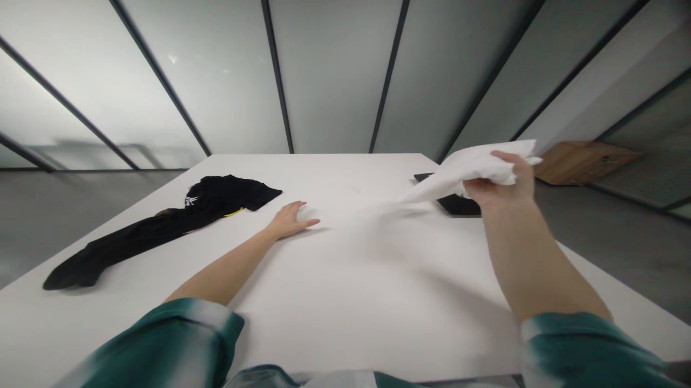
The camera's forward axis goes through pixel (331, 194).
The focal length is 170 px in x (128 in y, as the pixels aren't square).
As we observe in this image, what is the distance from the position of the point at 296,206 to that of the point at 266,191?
199mm

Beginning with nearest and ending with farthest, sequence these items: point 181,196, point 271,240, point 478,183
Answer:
point 478,183 → point 271,240 → point 181,196

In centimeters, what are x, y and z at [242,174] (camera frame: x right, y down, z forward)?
(-37.8, -11.6, 71.7)

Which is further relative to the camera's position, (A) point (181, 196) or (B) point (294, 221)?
(A) point (181, 196)

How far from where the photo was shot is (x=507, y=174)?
220 mm

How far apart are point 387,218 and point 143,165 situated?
3399mm

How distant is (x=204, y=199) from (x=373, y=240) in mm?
548

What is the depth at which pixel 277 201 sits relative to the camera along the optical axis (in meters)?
0.574

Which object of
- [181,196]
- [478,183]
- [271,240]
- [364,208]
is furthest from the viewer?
[181,196]

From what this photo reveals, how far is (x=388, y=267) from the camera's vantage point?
36.0 centimetres

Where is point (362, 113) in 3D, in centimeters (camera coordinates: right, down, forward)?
(34.0, -116.7, 179.7)

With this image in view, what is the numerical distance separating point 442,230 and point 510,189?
248mm

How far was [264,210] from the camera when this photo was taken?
538 mm

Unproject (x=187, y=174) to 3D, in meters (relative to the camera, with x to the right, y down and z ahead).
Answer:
(-0.617, -0.114, 0.720)

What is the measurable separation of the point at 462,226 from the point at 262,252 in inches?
20.77

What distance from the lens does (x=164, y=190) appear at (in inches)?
25.88

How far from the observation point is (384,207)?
0.564 metres

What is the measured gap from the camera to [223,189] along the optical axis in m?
0.601

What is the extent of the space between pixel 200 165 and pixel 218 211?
46.0cm

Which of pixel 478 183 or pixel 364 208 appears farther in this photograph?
pixel 364 208

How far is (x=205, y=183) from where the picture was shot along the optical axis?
2.072ft

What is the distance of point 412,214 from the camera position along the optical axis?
0.518 meters
